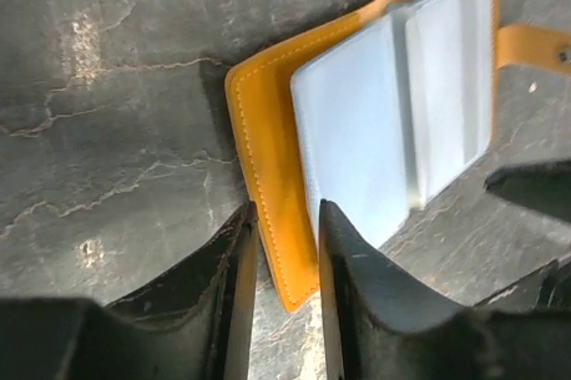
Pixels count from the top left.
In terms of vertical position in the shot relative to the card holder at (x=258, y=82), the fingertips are further down.
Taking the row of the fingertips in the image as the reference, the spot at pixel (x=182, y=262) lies below it.
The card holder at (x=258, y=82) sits 4.2 centimeters from the gripper's fingertips.
